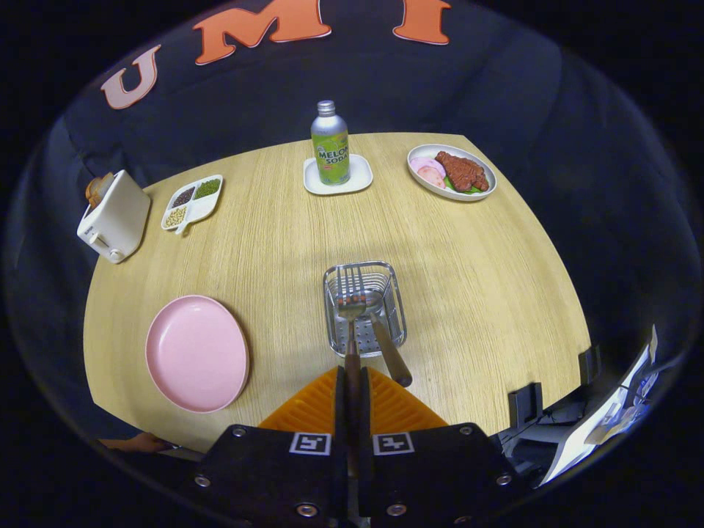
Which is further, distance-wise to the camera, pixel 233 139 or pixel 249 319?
pixel 233 139

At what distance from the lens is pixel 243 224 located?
412 millimetres

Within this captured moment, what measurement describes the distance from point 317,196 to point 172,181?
506 mm

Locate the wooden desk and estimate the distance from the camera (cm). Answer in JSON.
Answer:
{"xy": [466, 293], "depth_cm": 31.7}

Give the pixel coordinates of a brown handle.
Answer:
(390, 352)

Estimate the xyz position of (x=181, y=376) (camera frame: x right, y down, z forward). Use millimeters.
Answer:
(-263, 194, 259)

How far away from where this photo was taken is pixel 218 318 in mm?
307

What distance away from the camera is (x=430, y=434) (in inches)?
2.38

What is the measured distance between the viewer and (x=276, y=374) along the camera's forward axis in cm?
27.7

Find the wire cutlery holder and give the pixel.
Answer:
(364,308)

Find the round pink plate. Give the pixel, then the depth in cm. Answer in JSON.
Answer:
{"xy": [196, 353], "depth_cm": 28.2}

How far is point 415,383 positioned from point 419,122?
76.5cm

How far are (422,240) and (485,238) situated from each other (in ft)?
0.381

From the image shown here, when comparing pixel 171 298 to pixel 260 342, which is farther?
pixel 171 298

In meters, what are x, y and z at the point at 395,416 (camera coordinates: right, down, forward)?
(0.019, 0.074, 0.081)

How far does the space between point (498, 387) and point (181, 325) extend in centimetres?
48.4

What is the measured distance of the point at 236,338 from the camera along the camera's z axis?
0.956 feet

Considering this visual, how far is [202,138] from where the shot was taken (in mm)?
561

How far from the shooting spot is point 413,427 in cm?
7.2

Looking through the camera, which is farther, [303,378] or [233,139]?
[233,139]

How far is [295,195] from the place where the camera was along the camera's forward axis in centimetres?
44.2
